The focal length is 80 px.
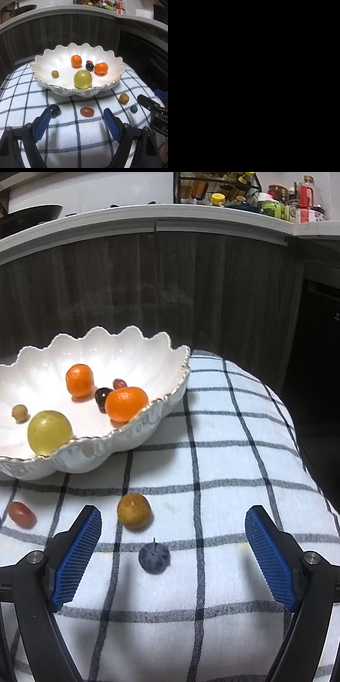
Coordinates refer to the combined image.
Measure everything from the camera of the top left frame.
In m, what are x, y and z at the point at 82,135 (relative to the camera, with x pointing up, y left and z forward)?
(-0.097, 0.001, 0.126)

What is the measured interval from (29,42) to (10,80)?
395 mm

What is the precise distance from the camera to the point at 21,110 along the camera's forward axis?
0.473 feet

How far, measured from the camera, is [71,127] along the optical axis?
138 millimetres

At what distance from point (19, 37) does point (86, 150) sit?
0.737 metres

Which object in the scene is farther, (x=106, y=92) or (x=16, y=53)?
(x=16, y=53)

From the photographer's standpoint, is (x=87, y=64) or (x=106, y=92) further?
(x=87, y=64)

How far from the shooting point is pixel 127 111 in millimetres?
168

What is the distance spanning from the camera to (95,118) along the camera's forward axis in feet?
0.512

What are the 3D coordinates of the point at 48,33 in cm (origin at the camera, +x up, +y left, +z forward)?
(38.2, 25.5, 46.2)

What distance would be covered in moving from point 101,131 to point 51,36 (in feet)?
2.087

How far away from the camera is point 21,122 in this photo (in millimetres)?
122

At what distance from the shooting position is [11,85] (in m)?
0.200

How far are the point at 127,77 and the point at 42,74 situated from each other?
29.5 centimetres

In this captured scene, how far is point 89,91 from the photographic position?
5.25 inches

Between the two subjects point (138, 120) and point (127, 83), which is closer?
point (138, 120)

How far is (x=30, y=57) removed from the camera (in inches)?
20.59
